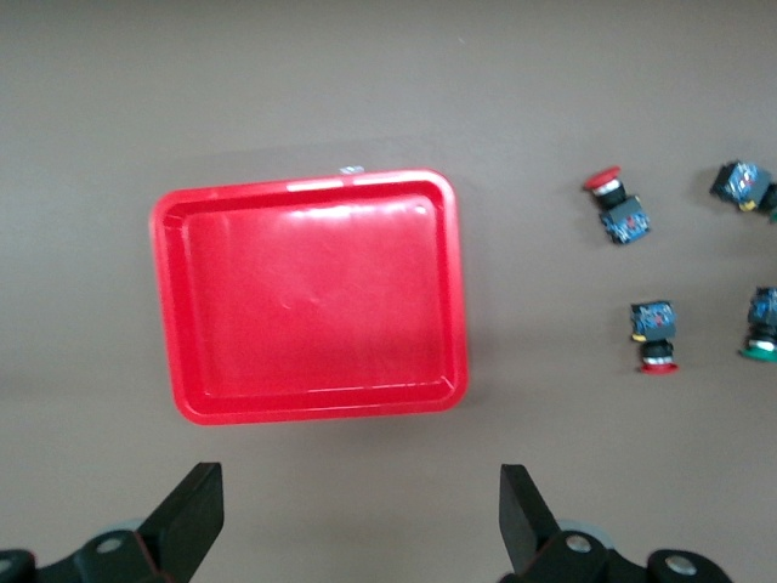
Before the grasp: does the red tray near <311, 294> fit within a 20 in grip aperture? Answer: yes
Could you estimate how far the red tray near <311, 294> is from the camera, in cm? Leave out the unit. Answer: 53.5
